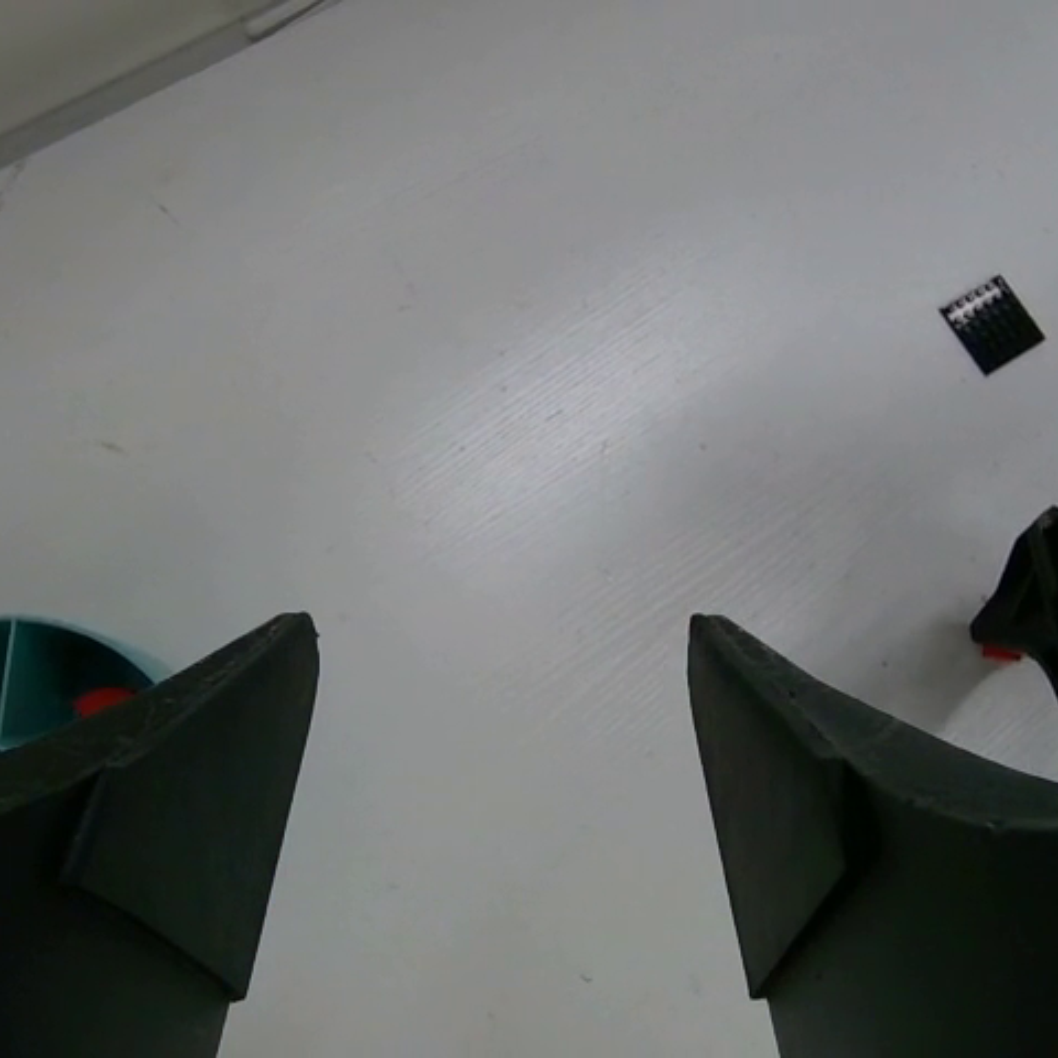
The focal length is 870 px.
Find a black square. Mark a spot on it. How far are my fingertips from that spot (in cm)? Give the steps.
Where the fingertips would meet: pixel (494, 635), depth ≈ 14.9 cm
Black square: pixel (990, 320), depth ≈ 50.5 cm
Forward = object depth - fingertip depth = 50.5 - 14.9 = 35.6 cm
Right of the fingertips ≈ 27.9 cm
Down from the fingertips ≈ -14.6 cm
Distance = √(forward² + right² + down²) = √(35.6² + 27.9² + (-14.6)²) = 47.5 cm
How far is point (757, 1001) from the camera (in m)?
0.10
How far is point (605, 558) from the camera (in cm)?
44.3
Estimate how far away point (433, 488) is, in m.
0.44
